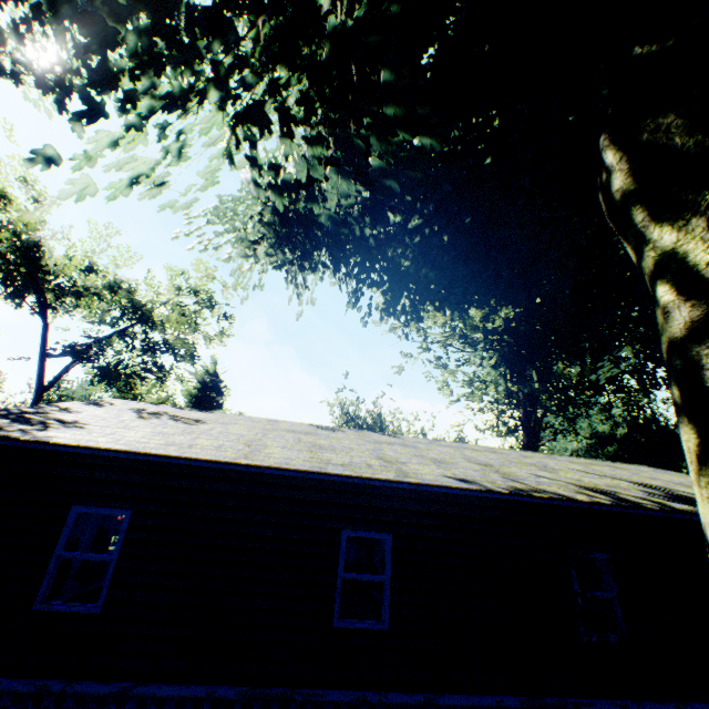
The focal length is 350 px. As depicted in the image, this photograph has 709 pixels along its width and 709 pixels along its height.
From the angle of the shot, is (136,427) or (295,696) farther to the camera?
(136,427)

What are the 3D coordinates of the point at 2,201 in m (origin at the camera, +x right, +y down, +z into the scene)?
(-18.53, -8.08, 18.67)

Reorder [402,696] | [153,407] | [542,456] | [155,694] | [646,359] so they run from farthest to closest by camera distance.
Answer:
[542,456] → [153,407] → [646,359] → [402,696] → [155,694]

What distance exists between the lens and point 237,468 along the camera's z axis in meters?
6.11

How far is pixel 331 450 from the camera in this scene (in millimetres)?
8352

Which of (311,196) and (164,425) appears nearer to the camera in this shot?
(311,196)

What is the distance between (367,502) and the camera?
24.3ft

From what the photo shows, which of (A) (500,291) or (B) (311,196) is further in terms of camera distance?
(A) (500,291)

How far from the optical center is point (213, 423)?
9844 mm

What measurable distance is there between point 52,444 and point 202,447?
2256 millimetres

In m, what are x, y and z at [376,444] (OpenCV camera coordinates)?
(0.62, 2.60, 10.20)

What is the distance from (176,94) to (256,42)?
62.2 inches

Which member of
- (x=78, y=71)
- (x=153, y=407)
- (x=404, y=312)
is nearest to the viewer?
(x=78, y=71)

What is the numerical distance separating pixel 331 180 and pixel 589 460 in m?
14.5

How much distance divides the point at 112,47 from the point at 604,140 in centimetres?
550

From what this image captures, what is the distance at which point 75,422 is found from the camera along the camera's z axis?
740 cm

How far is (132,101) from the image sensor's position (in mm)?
4391

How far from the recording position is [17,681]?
5.41 m

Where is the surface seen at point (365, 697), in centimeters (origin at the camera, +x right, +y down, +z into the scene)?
(18, 585, 605)

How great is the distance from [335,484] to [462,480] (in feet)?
8.53

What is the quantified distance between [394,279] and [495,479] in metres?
4.84

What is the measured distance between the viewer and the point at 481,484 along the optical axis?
22.8 feet

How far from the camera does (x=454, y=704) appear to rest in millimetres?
6223
